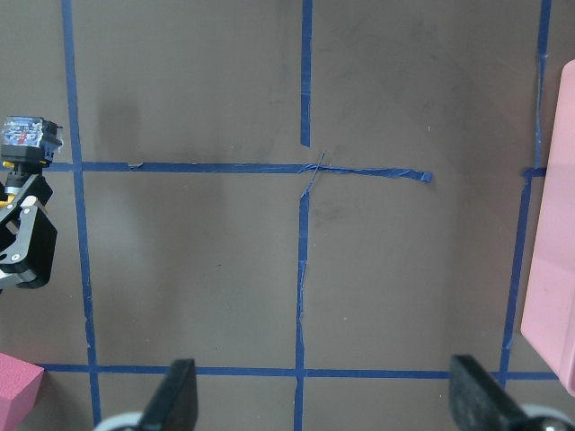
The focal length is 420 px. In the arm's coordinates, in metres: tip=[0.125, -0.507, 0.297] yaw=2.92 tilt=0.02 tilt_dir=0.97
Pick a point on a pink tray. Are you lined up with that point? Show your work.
Pink tray: pixel (548, 325)
Spot straight below the gripper: (304, 236)
Gap right in the picture ≈ 0.239 m
Gap up in the picture ≈ -0.086 m
Picture right, in the arm's axes = (cos(yaw), sin(yaw)) = (cos(2.92), sin(2.92)) = (-0.976, 0.220)
Picture up, in the arm's axes = (-sin(yaw), cos(yaw)) = (-0.220, -0.976)
Move = gap right × picture right + gap up × picture up = 0.239 × (-0.976, 0.220) + (-0.086) × (-0.220, -0.976) = (-0.214, 0.137) m
Goal = tip + move = (0.125, -0.507) + (-0.214, 0.137) = (-0.089, -0.370) m
Distance to move = √((-0.214)² + 0.137²) = 0.254 m
Lined up (within 0.02 m)? 0.254 ≥ 0.02, so no
